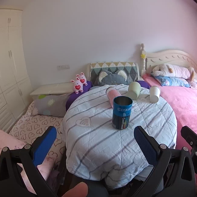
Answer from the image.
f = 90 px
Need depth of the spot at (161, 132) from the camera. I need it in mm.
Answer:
276
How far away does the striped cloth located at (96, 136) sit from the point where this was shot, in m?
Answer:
0.309
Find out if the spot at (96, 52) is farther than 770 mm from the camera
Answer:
yes
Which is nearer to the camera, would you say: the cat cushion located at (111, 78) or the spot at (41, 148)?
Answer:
spot at (41, 148)
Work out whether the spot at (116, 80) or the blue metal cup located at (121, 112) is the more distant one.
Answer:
spot at (116, 80)
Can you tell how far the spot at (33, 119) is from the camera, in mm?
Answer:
1031
